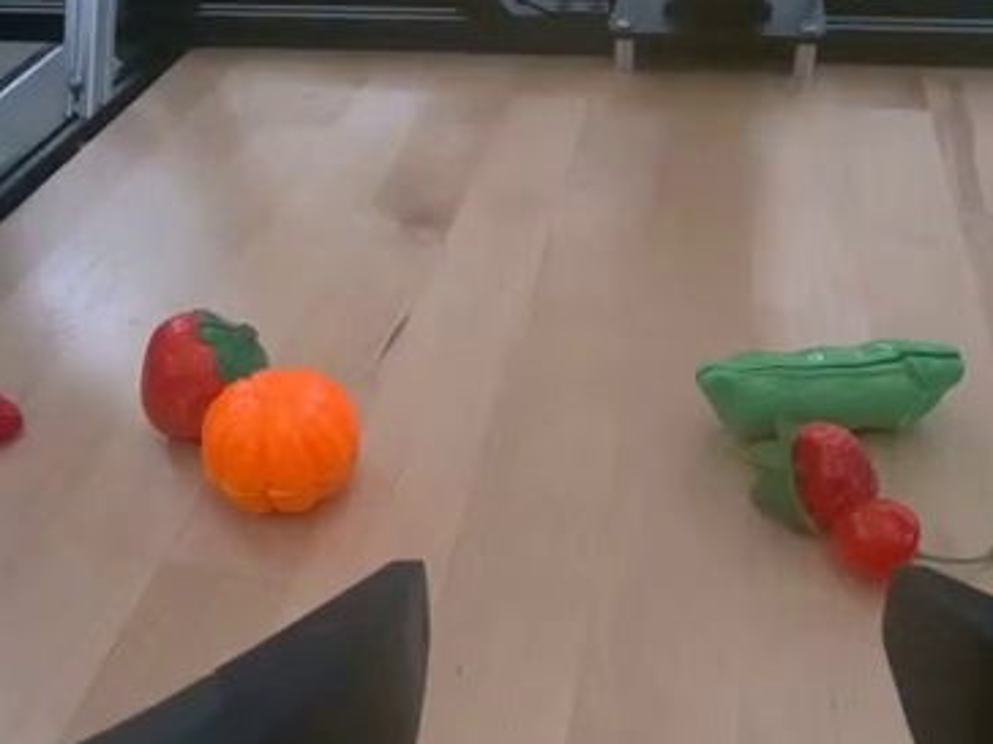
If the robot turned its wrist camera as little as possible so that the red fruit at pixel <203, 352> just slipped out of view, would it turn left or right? Right
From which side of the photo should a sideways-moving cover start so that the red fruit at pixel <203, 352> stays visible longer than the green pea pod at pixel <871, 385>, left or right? Right
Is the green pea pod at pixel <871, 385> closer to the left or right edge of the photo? Right
